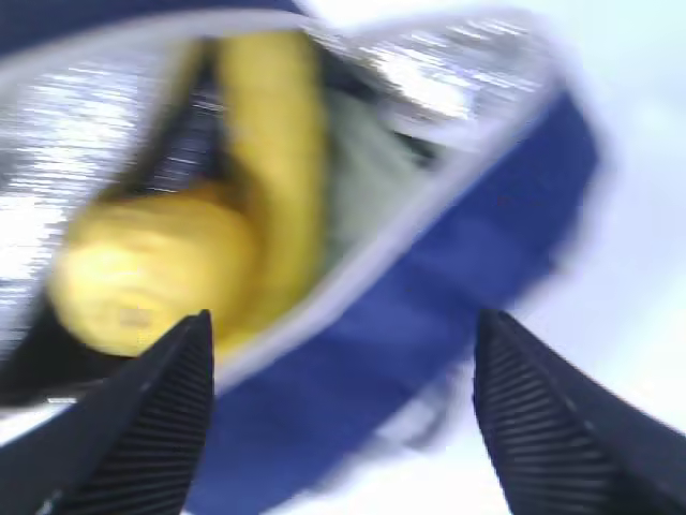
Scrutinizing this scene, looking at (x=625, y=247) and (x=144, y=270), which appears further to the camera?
(x=625, y=247)

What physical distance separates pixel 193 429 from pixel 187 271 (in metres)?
0.108

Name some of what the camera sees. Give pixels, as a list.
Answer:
- box (359, 162)

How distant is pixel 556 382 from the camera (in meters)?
0.088

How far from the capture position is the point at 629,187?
292 mm

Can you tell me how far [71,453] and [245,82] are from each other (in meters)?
0.177

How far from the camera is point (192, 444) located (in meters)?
0.108

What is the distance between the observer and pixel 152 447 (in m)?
0.088

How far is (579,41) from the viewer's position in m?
0.322

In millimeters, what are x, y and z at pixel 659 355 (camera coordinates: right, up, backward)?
(159, -60, -268)

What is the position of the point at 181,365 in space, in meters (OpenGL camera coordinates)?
(-0.031, -0.024, -0.100)

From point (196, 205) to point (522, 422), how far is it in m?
0.160

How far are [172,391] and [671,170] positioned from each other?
11.41 inches

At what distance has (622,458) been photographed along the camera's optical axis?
6.7 centimetres

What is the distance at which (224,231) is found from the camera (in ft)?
0.712

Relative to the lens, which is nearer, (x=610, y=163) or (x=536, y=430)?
(x=536, y=430)

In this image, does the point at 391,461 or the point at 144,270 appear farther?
the point at 391,461

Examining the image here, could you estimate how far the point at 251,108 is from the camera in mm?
222
